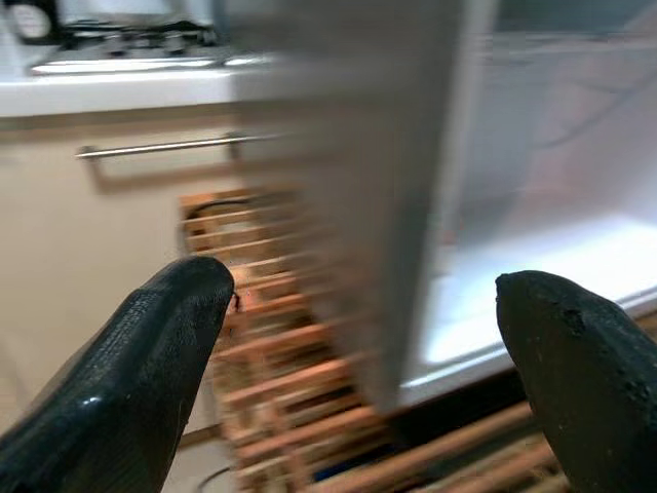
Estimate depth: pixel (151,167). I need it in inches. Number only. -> 22.0
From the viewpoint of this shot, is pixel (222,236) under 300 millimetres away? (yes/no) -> no
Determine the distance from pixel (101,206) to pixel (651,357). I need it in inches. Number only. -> 23.9
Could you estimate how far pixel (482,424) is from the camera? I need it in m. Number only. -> 0.274
